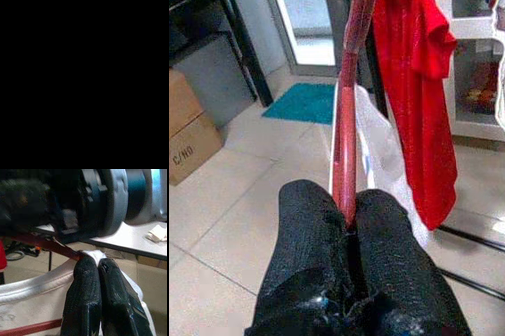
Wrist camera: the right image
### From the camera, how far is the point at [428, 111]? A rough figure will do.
66 centimetres

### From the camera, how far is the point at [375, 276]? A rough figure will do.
7 centimetres

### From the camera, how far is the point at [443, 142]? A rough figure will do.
75 centimetres

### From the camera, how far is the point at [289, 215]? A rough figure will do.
8 centimetres

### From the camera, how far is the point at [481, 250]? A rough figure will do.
104 centimetres

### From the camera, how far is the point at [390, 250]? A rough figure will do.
7 centimetres

